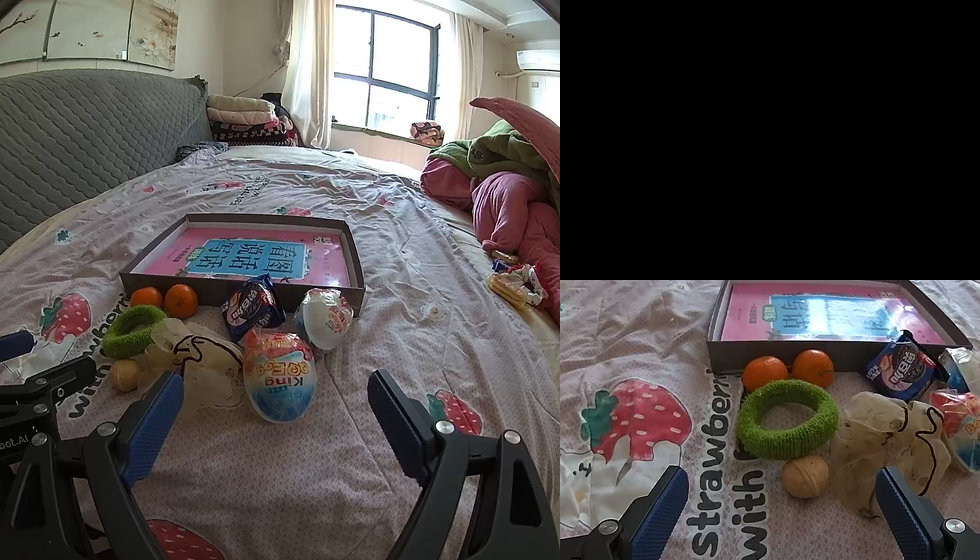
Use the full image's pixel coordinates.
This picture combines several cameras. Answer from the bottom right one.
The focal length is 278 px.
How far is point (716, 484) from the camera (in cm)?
18.7
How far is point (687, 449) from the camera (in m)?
0.20
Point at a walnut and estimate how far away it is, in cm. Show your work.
Location: (805, 475)
Endpoints: (782, 484), (829, 471)
Span in pixels = √((829 − 782)² + (484 − 471)²) = 49 px
Physical span ≈ 3.3 cm
Distance = focal length × physical span / span in pixels = 278 × 3.3 / 49 = 18.7 cm
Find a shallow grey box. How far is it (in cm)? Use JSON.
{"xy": [717, 352], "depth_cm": 25.9}
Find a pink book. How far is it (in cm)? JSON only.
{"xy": [753, 312], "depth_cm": 35.8}
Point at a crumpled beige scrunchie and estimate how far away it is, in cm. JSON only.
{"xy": [883, 442], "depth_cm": 17.8}
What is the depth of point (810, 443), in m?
0.18
